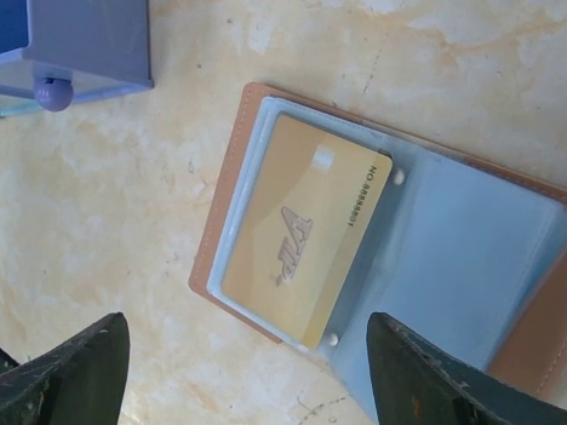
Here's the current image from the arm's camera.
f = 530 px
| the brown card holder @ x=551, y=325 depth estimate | 178 millimeters |
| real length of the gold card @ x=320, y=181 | 85 millimeters |
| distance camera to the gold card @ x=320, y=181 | 211 millimeters |
